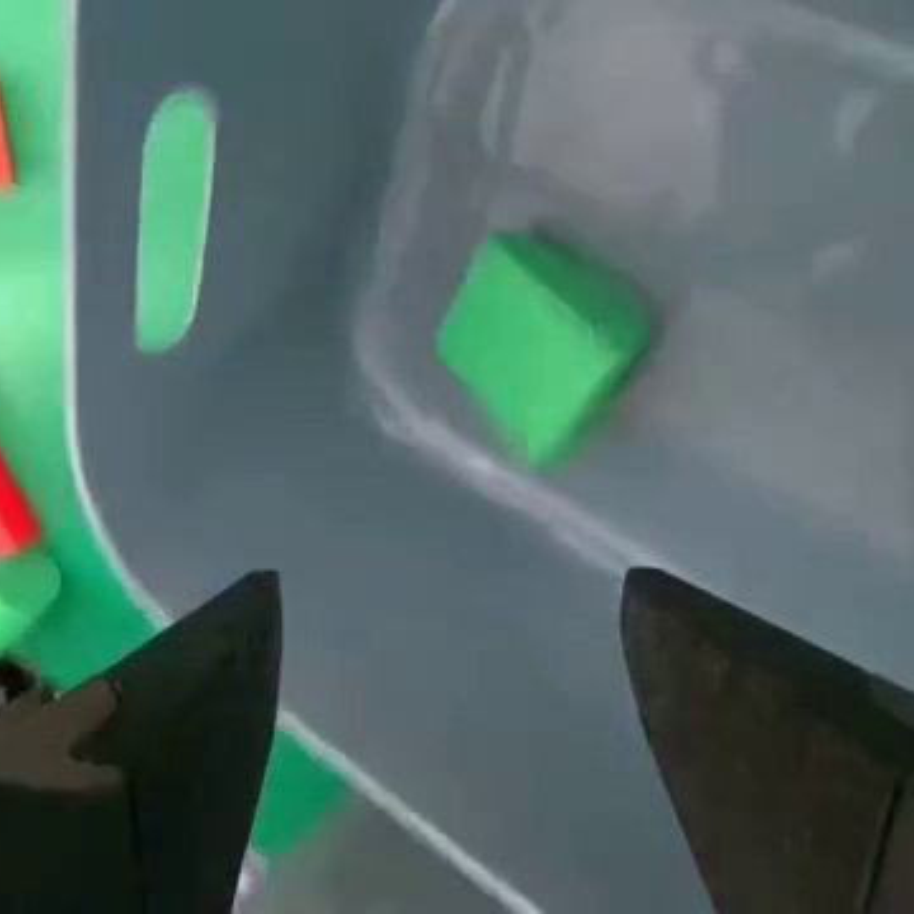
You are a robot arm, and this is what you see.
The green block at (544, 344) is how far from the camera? approx. 14.8 cm
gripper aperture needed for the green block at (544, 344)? approx. 3.5 cm
